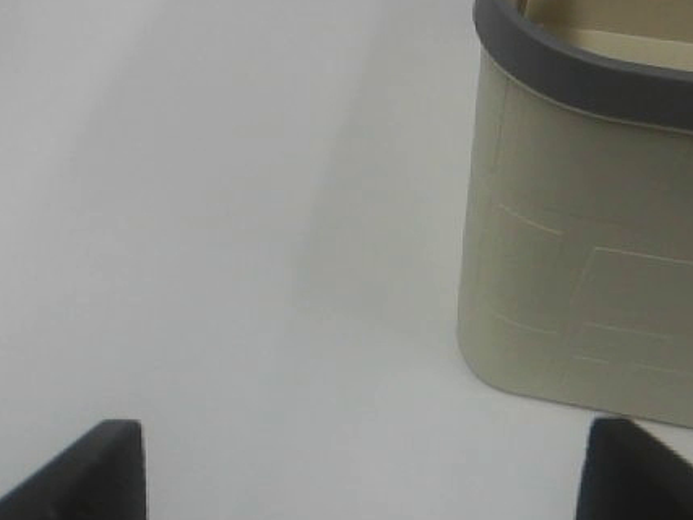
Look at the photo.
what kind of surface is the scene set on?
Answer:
It's a plain, smooth white or light grey surface.
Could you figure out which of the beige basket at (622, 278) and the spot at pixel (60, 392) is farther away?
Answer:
spot at pixel (60, 392)
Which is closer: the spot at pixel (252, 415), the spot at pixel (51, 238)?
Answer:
spot at pixel (252, 415)
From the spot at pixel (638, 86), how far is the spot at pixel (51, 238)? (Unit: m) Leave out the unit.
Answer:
0.339
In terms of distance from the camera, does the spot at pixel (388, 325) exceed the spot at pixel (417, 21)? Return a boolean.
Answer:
false
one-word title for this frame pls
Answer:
Container
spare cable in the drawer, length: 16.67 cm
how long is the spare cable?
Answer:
16.67 cm
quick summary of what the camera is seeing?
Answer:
A beige plastic bin with a dark grey rim stands at the right on a pale surface, with two dark gripper fingers at the bottom corners.
